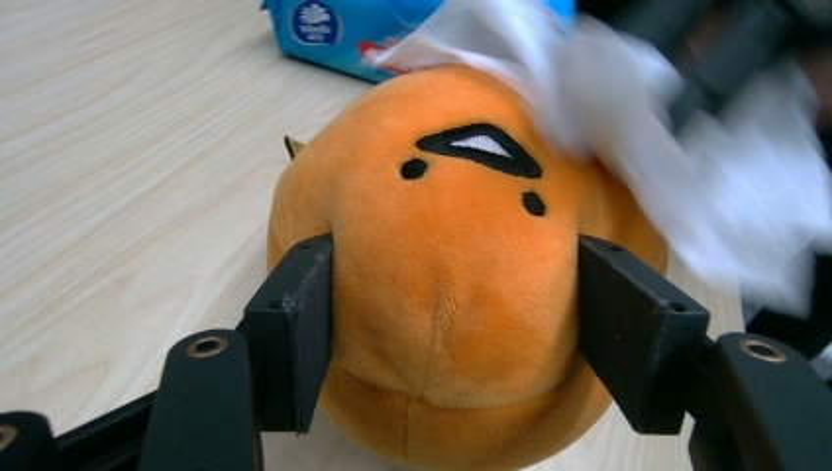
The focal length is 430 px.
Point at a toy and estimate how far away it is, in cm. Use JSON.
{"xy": [462, 295], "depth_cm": 7.9}
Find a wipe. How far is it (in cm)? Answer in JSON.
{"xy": [725, 197], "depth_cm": 9.1}
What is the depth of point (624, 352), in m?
0.075
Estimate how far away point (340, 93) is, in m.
0.285
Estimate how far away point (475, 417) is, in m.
0.082
